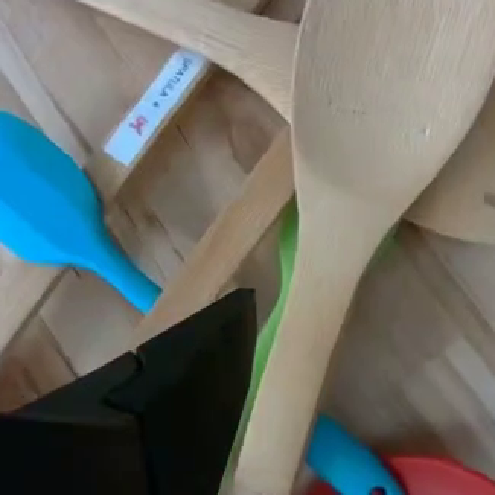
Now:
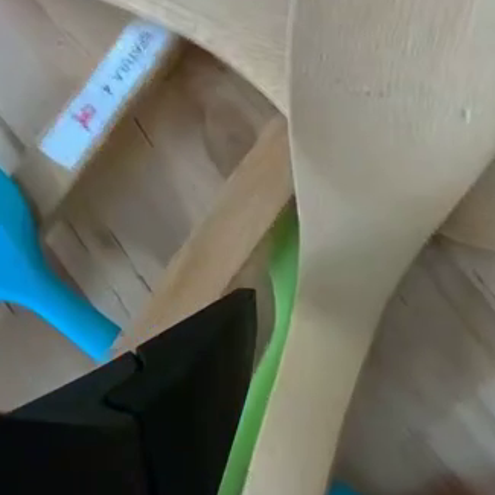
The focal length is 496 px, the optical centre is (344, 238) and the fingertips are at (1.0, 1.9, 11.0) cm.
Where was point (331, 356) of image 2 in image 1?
[320, 318]
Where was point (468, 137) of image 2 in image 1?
[427, 149]
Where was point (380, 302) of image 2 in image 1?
[355, 279]
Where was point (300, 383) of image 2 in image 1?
[296, 336]
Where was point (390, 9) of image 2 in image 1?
[371, 48]
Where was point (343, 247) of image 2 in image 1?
[331, 232]
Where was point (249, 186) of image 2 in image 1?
[264, 181]
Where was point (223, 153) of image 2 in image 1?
[244, 154]
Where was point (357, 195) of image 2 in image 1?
[342, 191]
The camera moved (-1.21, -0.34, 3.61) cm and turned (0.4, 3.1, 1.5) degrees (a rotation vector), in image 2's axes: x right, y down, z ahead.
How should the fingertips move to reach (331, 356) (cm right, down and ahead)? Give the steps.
Same point in image 1: (320, 318)
Lens distortion: small
With the camera's turn undone = (320, 318) rotated by (-0.4, -3.1, -1.5) degrees = (295, 323)
Disparity in x = 295 − 331 = -36 px
Pixels from centre = 295 − 344 = -49 px
Depth = (focal length × move right − pixels from centre × move ahead) ÷ disparity = (496 × (-1.21) − (-49) × 3.61) ÷ (-36) = (-600.16 − (-176.89)) ÷ (-36) = -423.27 ÷ (-36) = 11.8 cm
Right of the camera = (x − centre x) × depth ÷ focal length = (331 − 344) × 11.8 ÷ 496 = -0.3 cm
Down from the camera = (y − centre y) × depth ÷ focal length = (356 − 238) × 11.8 ÷ 496 = 2.8 cm
Offset = (right, down, depth) − fingertips = (-0.3, 2.8, 11.8) − (1.0, 1.9, 11.0) = (-1.3, 0.9, 0.8) cm
Between the fingers? maybe
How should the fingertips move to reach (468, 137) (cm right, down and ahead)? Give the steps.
Same point in image 1: (427, 149)
Lens distortion: small
With the camera's turn undone = (427, 149) rotated by (-0.4, -3.1, -1.5) degrees = (397, 151)
Disparity in x = 397 − 468 = -71 px
Pixels from centre = 397 − 344 = 53 px
Depth = (focal length × move right − pixels from centre × move ahead) ÷ disparity = (496 × (-1.21) − 53 × 3.61) ÷ (-71) = (-600.16 − 191.33) ÷ (-71) = -791.49 ÷ (-71) = 11.1 cm
Right of the camera = (x − centre x) × depth ÷ focal length = (468 − 344) × 11.1 ÷ 496 = 2.8 cm
Down from the camera = (y − centre y) × depth ÷ focal length = (137 − 238) × 11.1 ÷ 496 = -2.3 cm
Offset = (right, down, depth) − fingertips = (2.8, -2.3, 11.1) − (1.0, 1.9, 11.0) = (1.8, -4.2, 0.1) cm
Between the fingers? no
